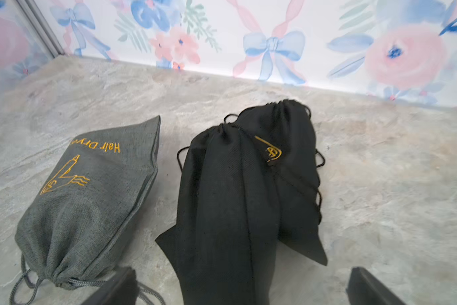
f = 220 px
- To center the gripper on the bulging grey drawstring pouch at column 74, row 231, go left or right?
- Left.
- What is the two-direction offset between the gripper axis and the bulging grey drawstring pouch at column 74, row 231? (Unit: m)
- 0.222m left, 0.127m down.
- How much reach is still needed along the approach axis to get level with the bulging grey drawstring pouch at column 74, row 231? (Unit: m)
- Roughly 0.151m.
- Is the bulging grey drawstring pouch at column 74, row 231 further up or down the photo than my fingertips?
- Up.
